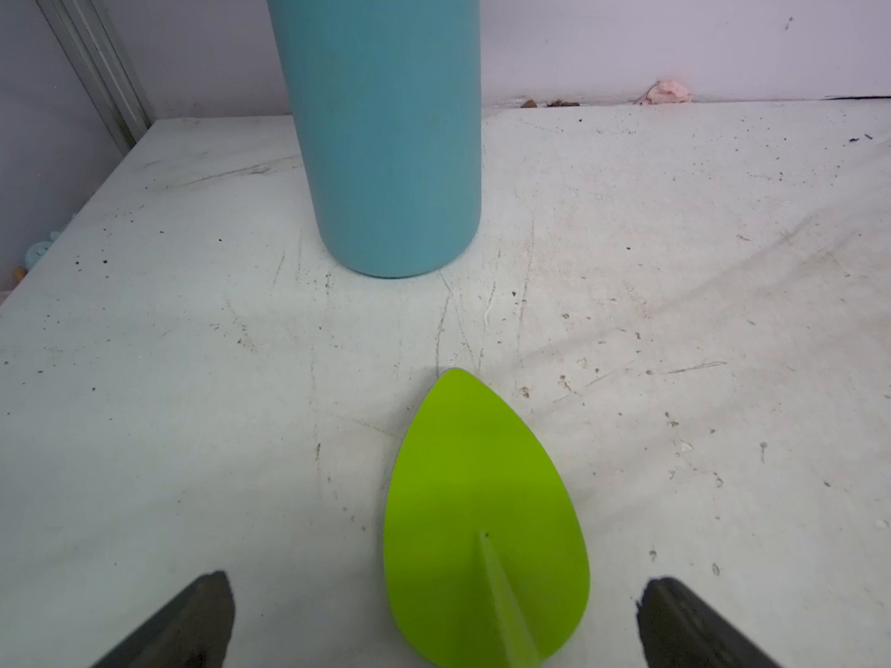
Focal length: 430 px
Quick sanity check: is the green trowel near [476, 497] closer than 0.15 m to the end effector tips?
yes

